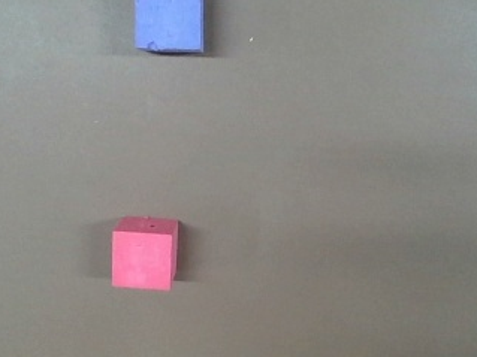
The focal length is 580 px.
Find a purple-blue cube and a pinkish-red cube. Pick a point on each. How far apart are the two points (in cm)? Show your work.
Purple-blue cube: at (171, 18), depth ≈ 53.5 cm
Pinkish-red cube: at (145, 256), depth ≈ 58.2 cm
Gap in the image plane ≈ 22.6 cm
Depth gap = 58.2 - 53.5 = 4.7 cm
Distance = sqrt(gap in the image plane^2 + depth gap^2) = sqrt(22.6^2 + 4.7^2) = 23.1 cm
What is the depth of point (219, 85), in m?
0.60
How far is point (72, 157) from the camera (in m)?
0.62
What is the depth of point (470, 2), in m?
0.59
